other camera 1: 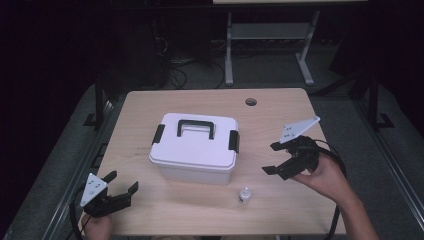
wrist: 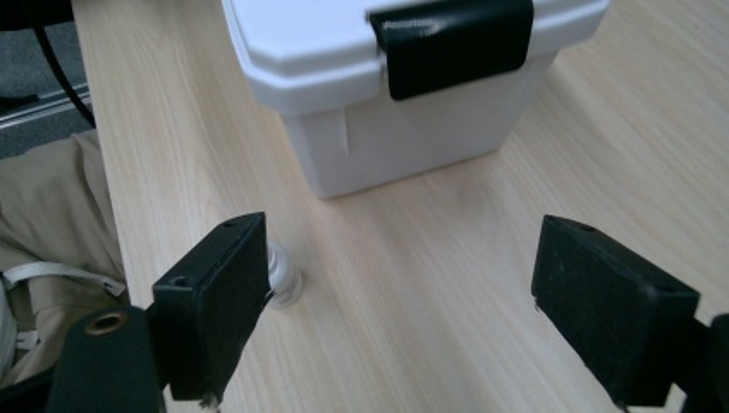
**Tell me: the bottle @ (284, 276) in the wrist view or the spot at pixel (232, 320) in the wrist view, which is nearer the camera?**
the spot at pixel (232, 320) in the wrist view

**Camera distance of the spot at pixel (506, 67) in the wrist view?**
6.9 inches

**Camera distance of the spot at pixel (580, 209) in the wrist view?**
10.8 inches

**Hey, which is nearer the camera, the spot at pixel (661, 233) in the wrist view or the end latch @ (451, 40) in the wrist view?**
the end latch @ (451, 40) in the wrist view

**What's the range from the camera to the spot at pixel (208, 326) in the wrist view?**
2.7 inches

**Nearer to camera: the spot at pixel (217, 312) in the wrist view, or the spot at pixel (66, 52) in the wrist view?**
the spot at pixel (217, 312) in the wrist view

